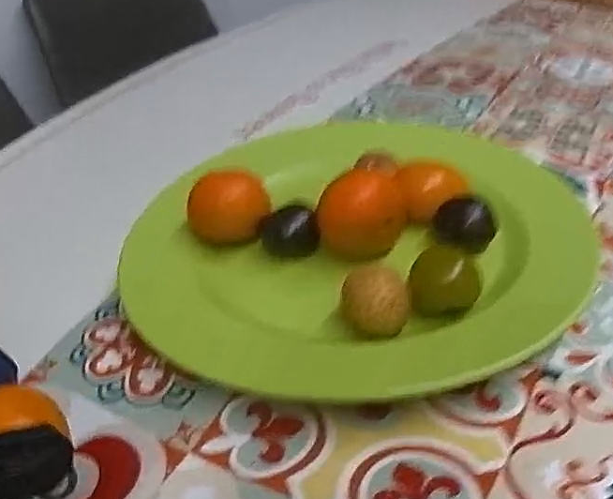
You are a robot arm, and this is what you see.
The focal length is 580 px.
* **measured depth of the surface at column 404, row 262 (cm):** 25.3
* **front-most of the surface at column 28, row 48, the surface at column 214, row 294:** surface at column 214, row 294
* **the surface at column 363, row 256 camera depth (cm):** 24.7
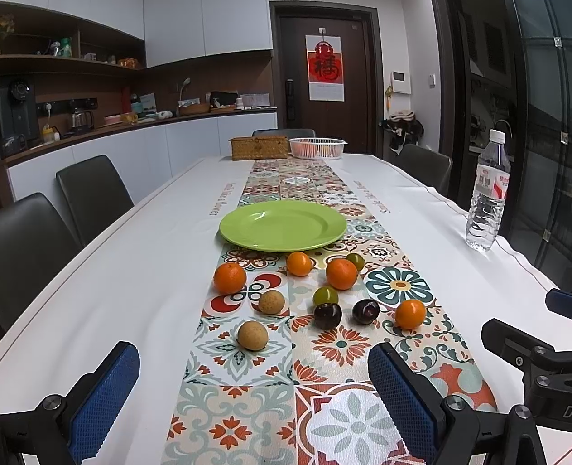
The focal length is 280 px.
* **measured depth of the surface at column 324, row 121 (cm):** 244.6
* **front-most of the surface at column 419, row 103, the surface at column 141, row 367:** surface at column 141, row 367
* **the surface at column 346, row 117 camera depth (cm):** 242.9
